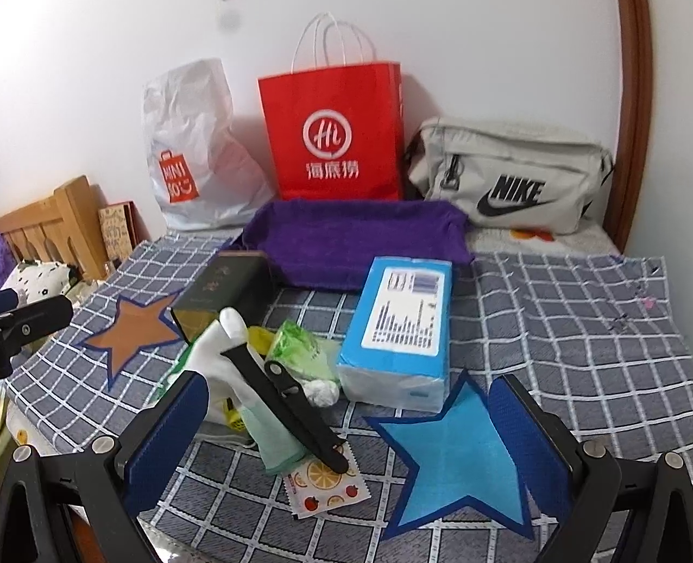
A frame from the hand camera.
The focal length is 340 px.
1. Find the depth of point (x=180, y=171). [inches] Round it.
I'd say 21 in.
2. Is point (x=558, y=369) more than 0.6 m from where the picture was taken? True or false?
False.
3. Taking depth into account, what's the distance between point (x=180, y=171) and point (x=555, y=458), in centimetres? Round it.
Somewhere around 63 cm.
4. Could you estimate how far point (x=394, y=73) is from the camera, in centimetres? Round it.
Depth: 48 cm.
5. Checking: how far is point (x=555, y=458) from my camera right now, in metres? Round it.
Looks like 0.06 m.
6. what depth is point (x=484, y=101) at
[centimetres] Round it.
53 cm.
